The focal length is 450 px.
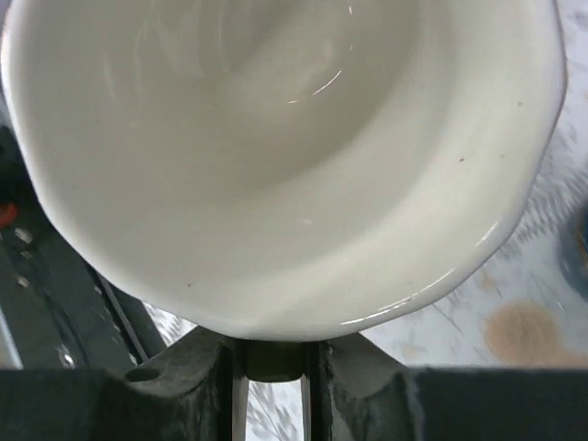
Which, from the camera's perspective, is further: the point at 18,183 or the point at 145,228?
the point at 18,183

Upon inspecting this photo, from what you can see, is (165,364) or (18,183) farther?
(18,183)

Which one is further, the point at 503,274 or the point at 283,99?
the point at 503,274

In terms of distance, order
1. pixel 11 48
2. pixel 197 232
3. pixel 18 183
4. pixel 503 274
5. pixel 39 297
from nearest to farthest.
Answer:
pixel 11 48, pixel 197 232, pixel 503 274, pixel 39 297, pixel 18 183

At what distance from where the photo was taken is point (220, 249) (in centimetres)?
9.1

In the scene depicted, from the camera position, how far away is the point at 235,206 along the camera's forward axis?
0.10 metres

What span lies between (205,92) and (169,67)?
0.01 metres

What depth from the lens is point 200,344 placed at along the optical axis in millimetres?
89

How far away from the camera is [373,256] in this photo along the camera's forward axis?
0.289ft

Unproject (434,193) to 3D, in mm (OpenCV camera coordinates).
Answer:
(27, -5, 88)

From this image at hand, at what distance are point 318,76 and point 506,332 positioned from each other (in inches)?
10.97

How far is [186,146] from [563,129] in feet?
1.11

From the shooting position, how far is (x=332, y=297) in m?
0.09

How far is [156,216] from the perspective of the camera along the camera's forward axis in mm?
91

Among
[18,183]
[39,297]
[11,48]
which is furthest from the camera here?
[18,183]

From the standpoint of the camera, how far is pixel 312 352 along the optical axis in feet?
0.33

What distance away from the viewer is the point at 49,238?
0.50 meters

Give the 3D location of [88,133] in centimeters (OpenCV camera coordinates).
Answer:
(-3.9, -1.7, 8.5)

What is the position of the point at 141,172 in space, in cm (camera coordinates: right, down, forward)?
(-3.2, -1.0, 9.3)

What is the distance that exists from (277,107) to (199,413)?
0.07 meters

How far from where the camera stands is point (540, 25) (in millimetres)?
72

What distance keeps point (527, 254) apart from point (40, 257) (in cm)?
48.3

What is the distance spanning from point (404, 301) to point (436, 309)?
0.28 metres
